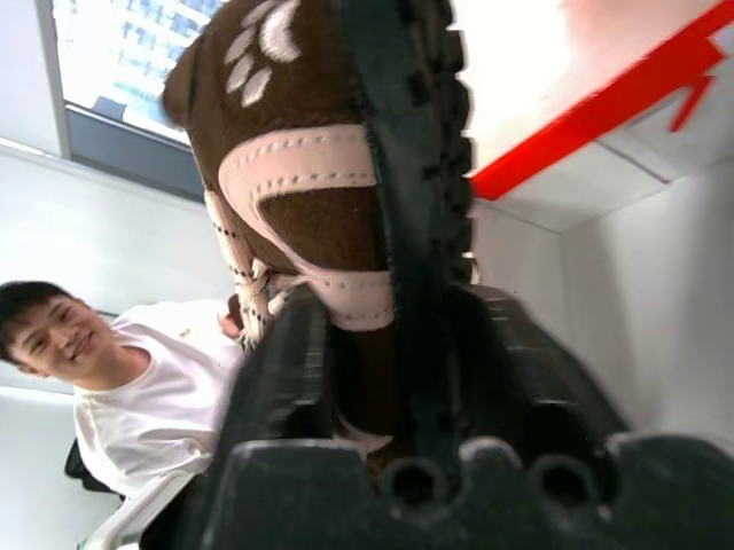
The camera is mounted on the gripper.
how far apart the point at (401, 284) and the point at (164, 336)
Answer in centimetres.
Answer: 99 centimetres
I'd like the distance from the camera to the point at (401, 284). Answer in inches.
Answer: 3 inches
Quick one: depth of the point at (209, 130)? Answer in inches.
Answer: 3 inches
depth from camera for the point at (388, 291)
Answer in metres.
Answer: 0.08 metres
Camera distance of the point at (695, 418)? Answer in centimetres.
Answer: 20 centimetres
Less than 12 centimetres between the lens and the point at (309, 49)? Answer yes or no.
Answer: Yes
